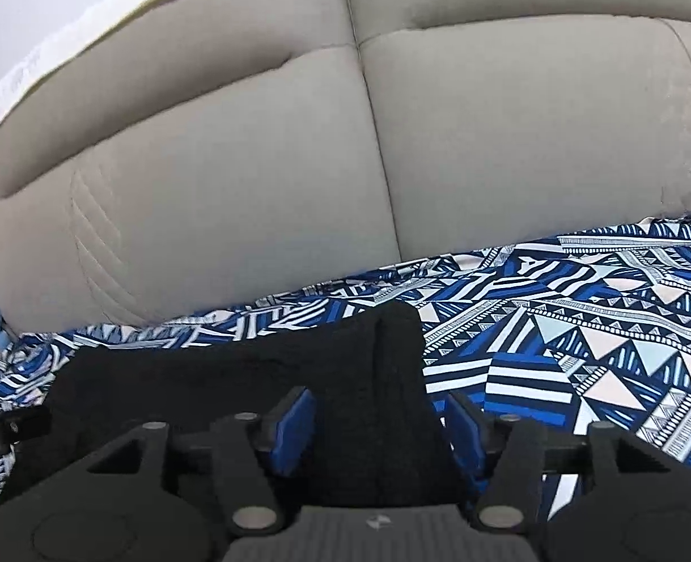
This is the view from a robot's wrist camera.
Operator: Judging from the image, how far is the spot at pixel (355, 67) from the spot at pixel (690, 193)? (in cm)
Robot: 38.0
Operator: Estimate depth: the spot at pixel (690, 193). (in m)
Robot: 0.326
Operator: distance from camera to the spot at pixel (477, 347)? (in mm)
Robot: 258
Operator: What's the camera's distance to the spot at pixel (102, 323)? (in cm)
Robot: 47.6
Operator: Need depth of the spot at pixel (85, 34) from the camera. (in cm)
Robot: 40.6
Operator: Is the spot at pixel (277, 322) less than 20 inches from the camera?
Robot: Yep.
